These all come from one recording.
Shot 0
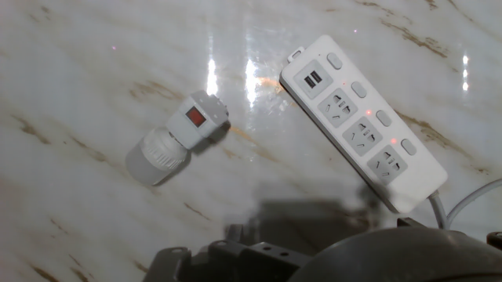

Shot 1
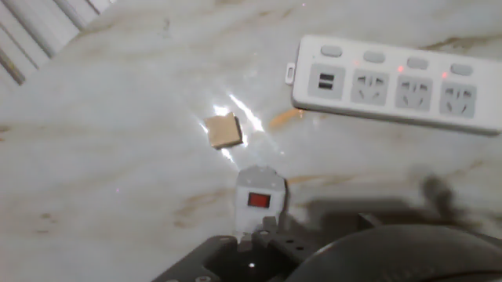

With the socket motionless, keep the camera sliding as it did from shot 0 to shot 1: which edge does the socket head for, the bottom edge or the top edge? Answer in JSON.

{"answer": "the top edge"}

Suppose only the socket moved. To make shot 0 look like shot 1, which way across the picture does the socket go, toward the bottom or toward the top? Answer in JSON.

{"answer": "toward the top"}

